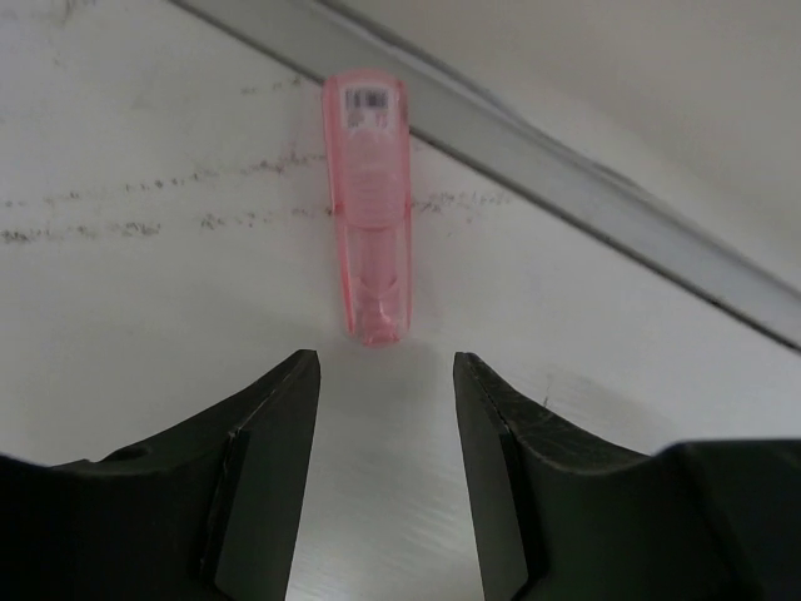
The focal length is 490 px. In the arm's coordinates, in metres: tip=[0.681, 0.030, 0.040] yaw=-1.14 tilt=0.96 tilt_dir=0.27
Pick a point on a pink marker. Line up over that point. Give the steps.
Pink marker: at (366, 118)
Going straight down, the gripper lands at: (376, 358)
Offset right in the picture ≈ -0.006 m
Offset up in the picture ≈ 0.076 m
Picture right, in the arm's axes = (cos(yaw), sin(yaw)) = (cos(-1.14), sin(-1.14)) = (0.418, -0.909)
Picture up, in the arm's axes = (-sin(yaw), cos(yaw)) = (0.909, 0.418)
Move = offset right · picture right + offset up · picture up = -0.006 · (0.418, -0.909) + 0.076 · (0.909, 0.418) = (0.067, 0.037) m
Goal = tip + move = (0.681, 0.030) + (0.067, 0.037) = (0.748, 0.067) m
Length of the move = √(0.067² + 0.037²) = 0.077 m
Lined up to begin with (within 0.02 m)? 0.077 ≥ 0.02, so no
